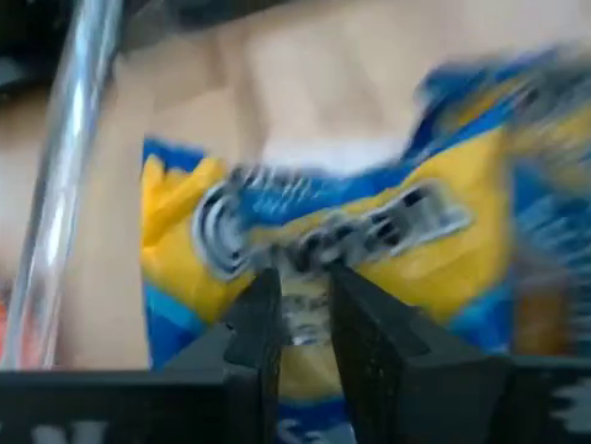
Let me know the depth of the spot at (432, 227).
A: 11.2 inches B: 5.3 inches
B
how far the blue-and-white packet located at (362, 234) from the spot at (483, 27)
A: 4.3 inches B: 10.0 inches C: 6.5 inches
C
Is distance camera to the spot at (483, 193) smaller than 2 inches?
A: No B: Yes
A
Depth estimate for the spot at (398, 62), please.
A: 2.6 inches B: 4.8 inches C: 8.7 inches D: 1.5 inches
C
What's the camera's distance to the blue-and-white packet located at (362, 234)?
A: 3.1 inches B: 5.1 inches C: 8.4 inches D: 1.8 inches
B
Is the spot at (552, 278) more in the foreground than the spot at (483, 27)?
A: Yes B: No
A
